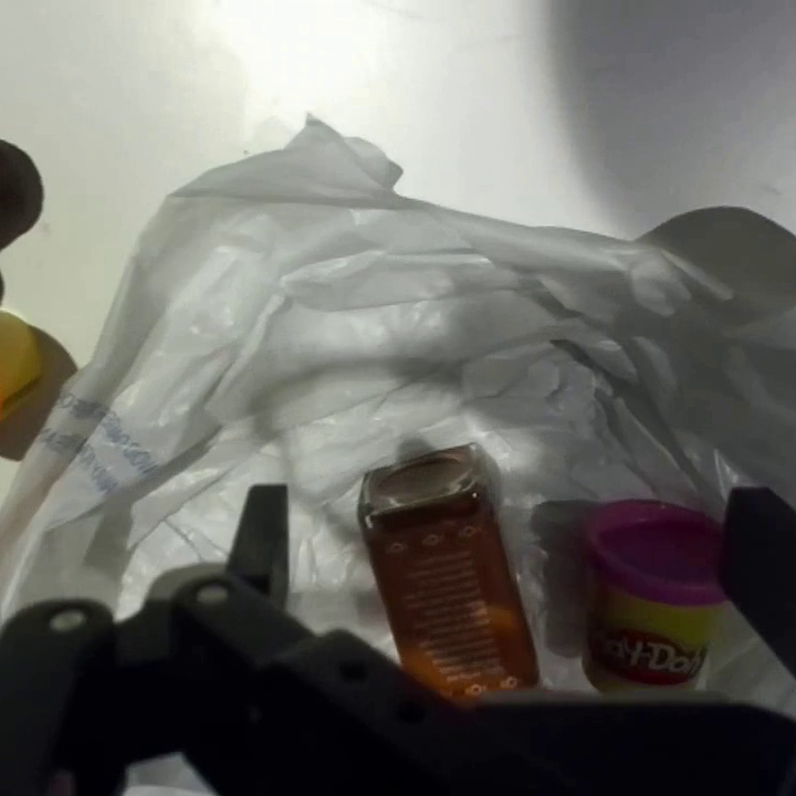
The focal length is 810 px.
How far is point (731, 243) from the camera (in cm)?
26.2
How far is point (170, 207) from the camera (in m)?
0.25
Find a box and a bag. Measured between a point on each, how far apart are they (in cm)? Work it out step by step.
Box: at (449, 580), depth ≈ 25.6 cm
Bag: at (419, 278), depth ≈ 25.4 cm
Difference across the image ≈ 9.6 cm
Depth difference = 25.6 - 25.4 = 0.2 cm
Distance = √(difference across the image² + depth difference²) = √(9.6² + 0.2²) = 9.6 cm
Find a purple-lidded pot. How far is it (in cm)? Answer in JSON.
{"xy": [651, 601], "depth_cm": 24.9}
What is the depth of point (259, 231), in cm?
24.8
